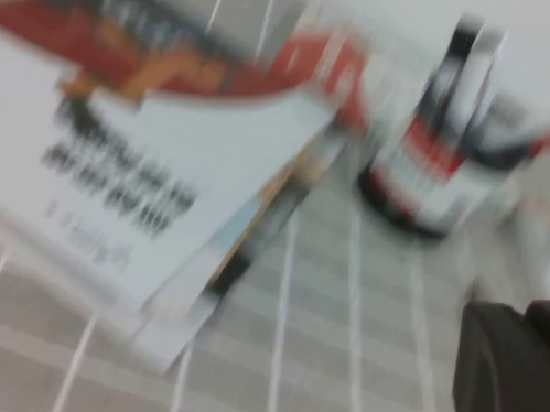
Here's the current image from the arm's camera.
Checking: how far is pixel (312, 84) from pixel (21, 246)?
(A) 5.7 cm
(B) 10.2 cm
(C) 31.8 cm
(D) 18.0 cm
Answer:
(C) 31.8 cm
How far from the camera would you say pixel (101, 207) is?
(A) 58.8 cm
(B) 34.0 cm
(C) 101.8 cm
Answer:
(B) 34.0 cm
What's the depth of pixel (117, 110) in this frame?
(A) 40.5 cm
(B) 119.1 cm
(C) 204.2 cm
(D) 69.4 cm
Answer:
(A) 40.5 cm
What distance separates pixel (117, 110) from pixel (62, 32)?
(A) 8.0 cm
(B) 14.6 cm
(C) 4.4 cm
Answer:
(A) 8.0 cm
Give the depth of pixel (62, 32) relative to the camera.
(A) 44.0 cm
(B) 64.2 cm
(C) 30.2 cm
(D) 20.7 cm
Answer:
(A) 44.0 cm
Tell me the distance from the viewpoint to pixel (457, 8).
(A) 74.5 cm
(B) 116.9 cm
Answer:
(A) 74.5 cm
